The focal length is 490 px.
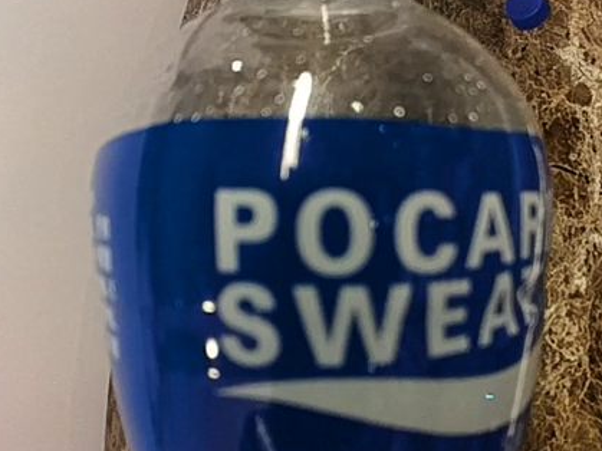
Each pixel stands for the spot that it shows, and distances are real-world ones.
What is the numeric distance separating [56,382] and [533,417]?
58.0 centimetres

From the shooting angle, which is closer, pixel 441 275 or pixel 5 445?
pixel 441 275

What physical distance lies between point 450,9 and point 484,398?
360 mm

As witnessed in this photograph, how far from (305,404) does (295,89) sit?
3.5cm

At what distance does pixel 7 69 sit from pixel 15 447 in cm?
50.1

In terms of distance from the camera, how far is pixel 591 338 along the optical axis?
0.218 m

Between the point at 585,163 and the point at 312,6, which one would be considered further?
the point at 585,163

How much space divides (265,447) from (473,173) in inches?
1.55

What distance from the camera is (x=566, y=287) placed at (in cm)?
23.5

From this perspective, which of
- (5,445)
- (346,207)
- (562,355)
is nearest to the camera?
(346,207)

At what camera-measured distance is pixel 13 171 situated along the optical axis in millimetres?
579

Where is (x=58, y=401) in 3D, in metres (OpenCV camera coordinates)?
(-0.327, 0.230, 0.574)

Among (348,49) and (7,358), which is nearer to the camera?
(348,49)

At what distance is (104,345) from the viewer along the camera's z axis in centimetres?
63.5

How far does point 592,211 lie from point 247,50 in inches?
9.48

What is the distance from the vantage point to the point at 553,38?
10.80 inches

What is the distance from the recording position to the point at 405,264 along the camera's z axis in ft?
0.170

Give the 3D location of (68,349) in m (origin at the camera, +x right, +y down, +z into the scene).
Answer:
(-0.315, 0.164, 0.599)

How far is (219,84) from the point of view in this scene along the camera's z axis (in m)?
0.056

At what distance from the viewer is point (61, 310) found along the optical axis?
1.973 feet

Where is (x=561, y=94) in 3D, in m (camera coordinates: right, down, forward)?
(0.157, -0.081, 0.263)

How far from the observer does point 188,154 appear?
52 mm

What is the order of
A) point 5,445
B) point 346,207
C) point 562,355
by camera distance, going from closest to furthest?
1. point 346,207
2. point 562,355
3. point 5,445
